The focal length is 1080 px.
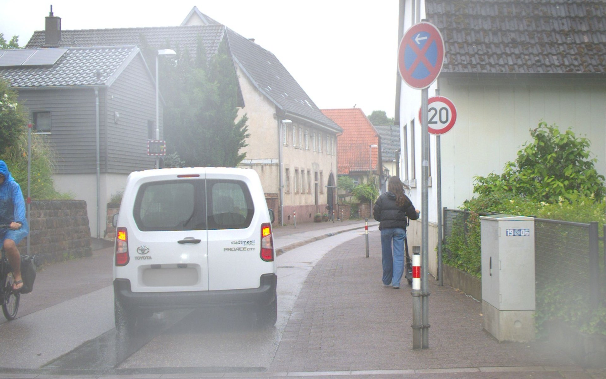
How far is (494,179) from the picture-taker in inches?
688

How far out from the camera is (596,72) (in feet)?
56.1

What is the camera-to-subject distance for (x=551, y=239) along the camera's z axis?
10288mm

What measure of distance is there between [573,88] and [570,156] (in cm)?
157

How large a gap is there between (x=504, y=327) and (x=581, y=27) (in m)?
9.65

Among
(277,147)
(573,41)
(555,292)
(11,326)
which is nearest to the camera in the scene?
(555,292)

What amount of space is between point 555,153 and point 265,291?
726 cm

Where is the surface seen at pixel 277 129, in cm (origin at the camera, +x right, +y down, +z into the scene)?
(-140, -333, 6529)

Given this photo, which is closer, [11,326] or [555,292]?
[555,292]

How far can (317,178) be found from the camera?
74485mm

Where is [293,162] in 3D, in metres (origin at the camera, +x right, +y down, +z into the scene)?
(-0.49, -1.41, 66.40)

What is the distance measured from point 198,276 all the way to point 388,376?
371cm

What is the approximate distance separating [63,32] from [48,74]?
14.7 meters

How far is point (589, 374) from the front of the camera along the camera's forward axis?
796cm

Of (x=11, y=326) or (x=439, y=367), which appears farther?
(x=11, y=326)

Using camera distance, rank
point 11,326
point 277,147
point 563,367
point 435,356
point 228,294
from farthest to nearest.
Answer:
point 277,147 → point 11,326 → point 228,294 → point 435,356 → point 563,367

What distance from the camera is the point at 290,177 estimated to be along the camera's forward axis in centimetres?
6500

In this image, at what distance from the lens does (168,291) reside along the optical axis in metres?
11.1

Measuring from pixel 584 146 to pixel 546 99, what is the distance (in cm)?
129

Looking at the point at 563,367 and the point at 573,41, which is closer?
the point at 563,367

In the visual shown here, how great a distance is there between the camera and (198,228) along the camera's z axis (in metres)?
11.2

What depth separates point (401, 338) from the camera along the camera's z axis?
9.97 metres

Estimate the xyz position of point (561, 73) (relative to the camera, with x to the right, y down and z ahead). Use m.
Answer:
(4.11, -1.75, 17.08)
